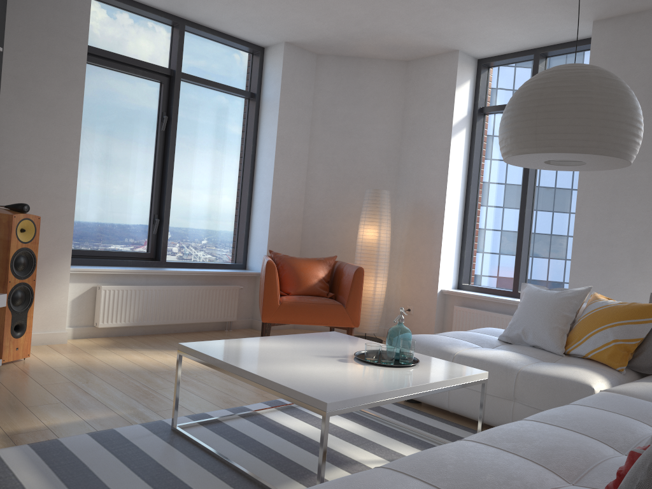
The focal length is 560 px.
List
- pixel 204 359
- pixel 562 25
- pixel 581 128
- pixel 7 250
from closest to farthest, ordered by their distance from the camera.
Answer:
pixel 581 128, pixel 204 359, pixel 7 250, pixel 562 25

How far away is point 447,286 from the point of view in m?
5.77

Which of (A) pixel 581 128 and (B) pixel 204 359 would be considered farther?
(B) pixel 204 359

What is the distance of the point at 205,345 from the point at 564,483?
1.77 metres

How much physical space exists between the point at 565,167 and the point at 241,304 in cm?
390

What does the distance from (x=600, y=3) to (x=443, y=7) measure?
1.19 meters

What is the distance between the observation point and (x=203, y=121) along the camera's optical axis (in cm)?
577

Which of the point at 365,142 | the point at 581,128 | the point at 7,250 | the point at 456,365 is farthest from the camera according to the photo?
the point at 365,142

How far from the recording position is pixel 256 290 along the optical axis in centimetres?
596

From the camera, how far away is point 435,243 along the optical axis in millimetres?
5713

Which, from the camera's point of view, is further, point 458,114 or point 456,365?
point 458,114

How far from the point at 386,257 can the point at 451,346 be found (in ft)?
7.29

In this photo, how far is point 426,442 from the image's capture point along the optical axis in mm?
2945

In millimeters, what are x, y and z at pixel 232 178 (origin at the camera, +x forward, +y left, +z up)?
(6061, 1001, 707)

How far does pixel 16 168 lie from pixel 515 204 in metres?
4.42

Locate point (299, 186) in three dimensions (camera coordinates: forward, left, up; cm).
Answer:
(610, 29, 62)

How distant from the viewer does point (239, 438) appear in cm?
278

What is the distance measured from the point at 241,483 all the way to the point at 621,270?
349 cm

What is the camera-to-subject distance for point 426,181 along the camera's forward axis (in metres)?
5.84

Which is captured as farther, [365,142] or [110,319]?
[365,142]

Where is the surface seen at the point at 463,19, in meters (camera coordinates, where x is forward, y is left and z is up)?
(4.87, -1.18, 1.94)

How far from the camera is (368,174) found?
241 inches

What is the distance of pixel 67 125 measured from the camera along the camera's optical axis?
4437mm
